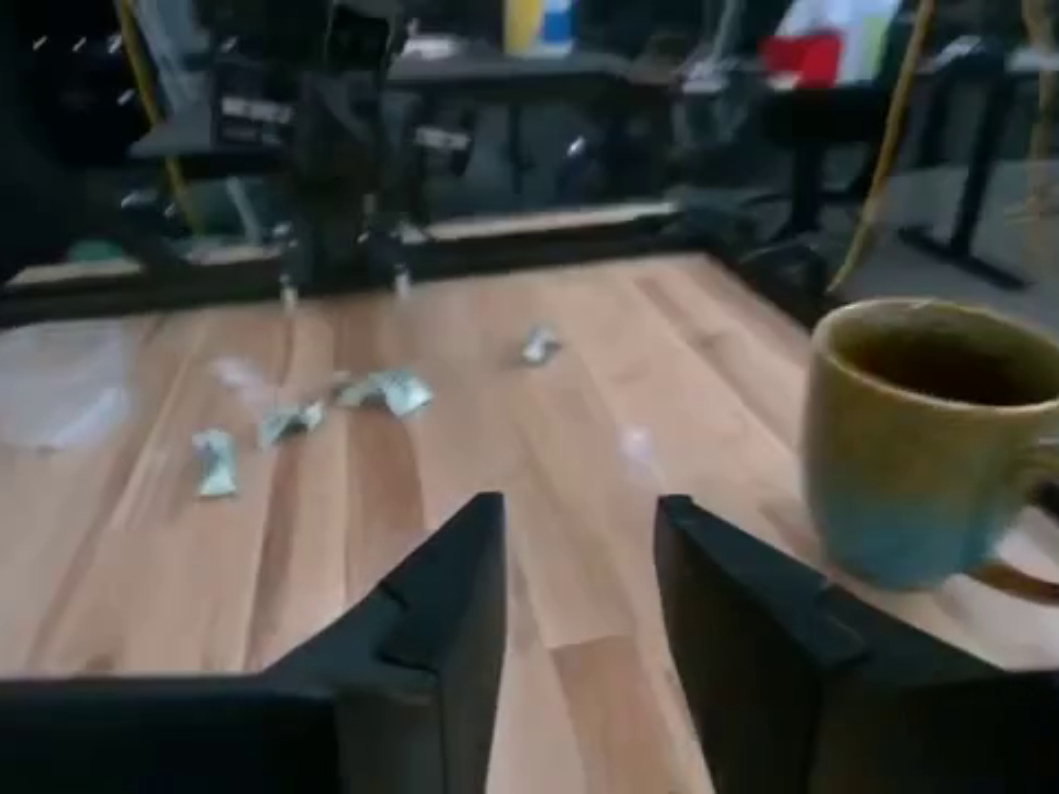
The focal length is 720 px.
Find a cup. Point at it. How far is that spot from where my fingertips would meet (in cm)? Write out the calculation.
Where the fingertips would meet: at (589, 524), depth ≈ 10.9 cm
Cup: at (899, 475), depth ≈ 28.4 cm
Forward = object depth - fingertip depth = 28.4 - 10.9 = 17.5 cm
Right of the fingertips ≈ 14.1 cm
Down from the fingertips ≈ 1.1 cm
Distance = √(forward² + right² + down²) = √(17.5² + 14.1² + 1.1²) = 22.5 cm
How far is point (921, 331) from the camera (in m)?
0.34
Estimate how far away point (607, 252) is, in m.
0.74
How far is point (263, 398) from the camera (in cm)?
51.9
